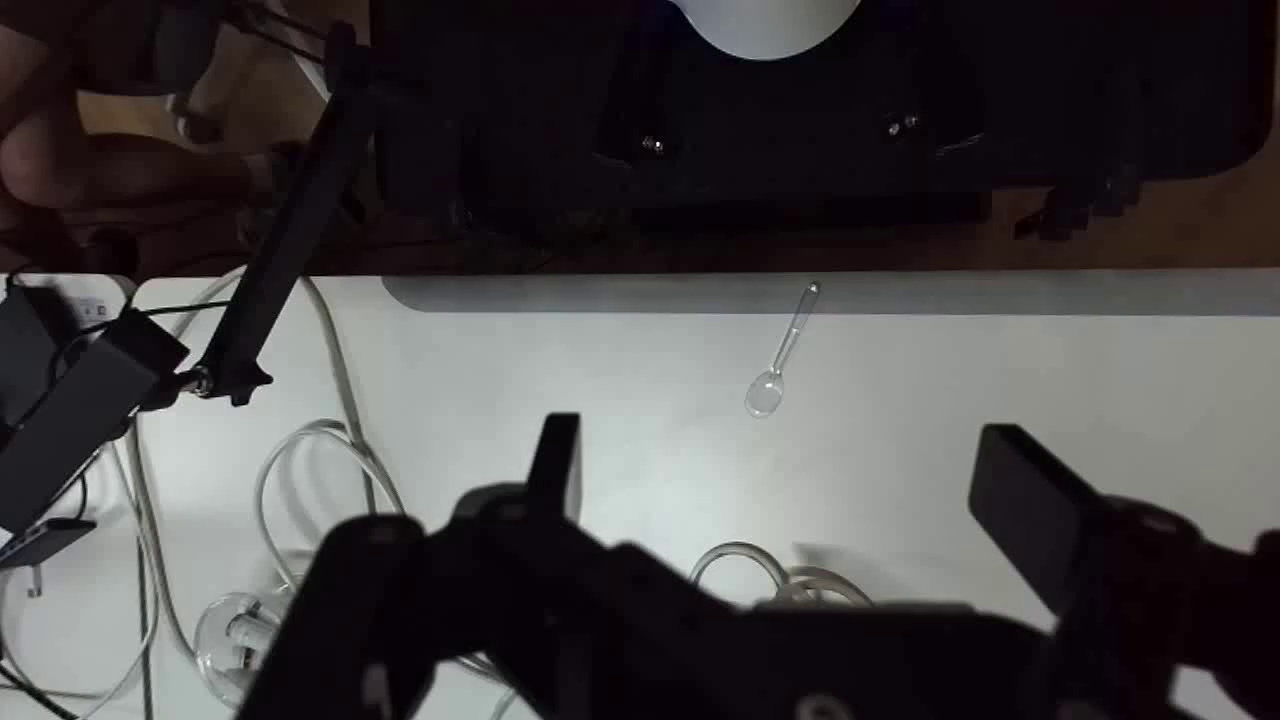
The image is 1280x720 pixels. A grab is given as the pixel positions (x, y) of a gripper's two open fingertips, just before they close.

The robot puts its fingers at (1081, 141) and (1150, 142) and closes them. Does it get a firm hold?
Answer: Yes

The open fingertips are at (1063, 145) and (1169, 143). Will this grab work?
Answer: Yes

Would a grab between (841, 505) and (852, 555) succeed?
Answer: No

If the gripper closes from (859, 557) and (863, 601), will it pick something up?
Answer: No

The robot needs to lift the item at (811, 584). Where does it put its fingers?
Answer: [[813, 558], [817, 602]]

